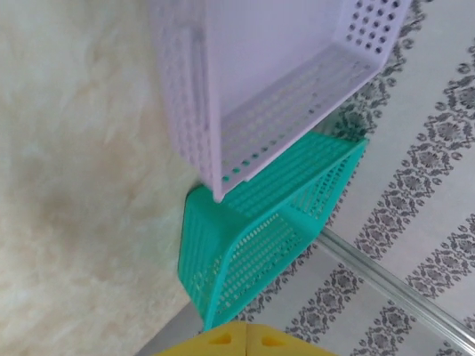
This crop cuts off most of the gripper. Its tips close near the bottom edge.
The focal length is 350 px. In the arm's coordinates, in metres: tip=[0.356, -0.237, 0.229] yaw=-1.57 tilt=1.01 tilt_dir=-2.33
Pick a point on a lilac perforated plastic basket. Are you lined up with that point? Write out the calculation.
Lilac perforated plastic basket: at (268, 76)
Going straight down, the gripper lands: left of the picture
Error right in the picture ≈ 0.270 m
Error up in the picture ≈ -0.196 m
Picture right, in the arm's axes = (cos(yaw), sin(yaw)) = (cos(-1.57), sin(-1.57)) = (0.001, -1.000)
Picture up, in the arm's axes = (-sin(yaw), cos(yaw)) = (1.000, 0.001)
Move = error right × picture right + error up × picture up = 0.270 × (0.001, -1.000) + (-0.196) × (1.000, 0.001) = (-0.196, -0.270) m
Target = tip + move = (0.356, -0.237) + (-0.196, -0.270) = (0.160, -0.507) m
Distance to move = √((-0.196)² + (-0.270)²) = 0.334 m
Lined up (within 0.02 m)? 0.334 ≥ 0.02, so no
